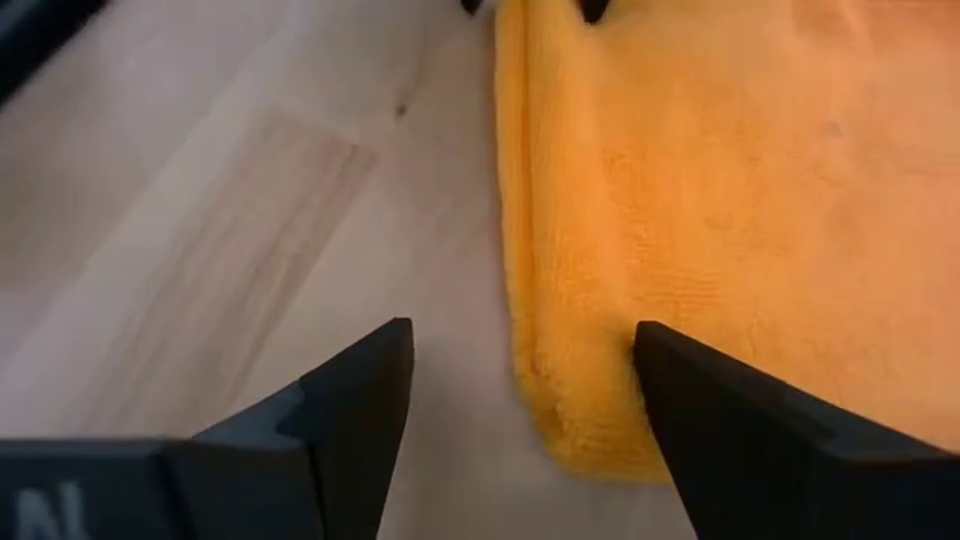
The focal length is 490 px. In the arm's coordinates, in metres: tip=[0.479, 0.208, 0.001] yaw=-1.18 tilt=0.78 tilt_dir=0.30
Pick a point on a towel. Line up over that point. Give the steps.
Towel: at (728, 132)
Going straight down, the gripper lands at: (525, 359)
Error right in the image: about 0.061 m
Error up in the image: about 0.067 m
Image right, in the arm's axes = (cos(yaw), sin(yaw)) = (cos(-1.18), sin(-1.18)) = (0.381, -0.925)
Image up, in the arm's axes = (-sin(yaw), cos(yaw)) = (0.925, 0.381)
Move = error right * image right + error up * image up = 0.061 * (0.381, -0.925) + 0.067 * (0.925, 0.381) = (0.085, -0.031) m
Goal = tip + move = (0.479, 0.208) + (0.085, -0.031) = (0.564, 0.177) m
Distance to move = sqrt(0.085^2 + (-0.031)^2) = 0.090 m
Lined up before the move (within 0.02 m)? 0.090 >= 0.02, so no
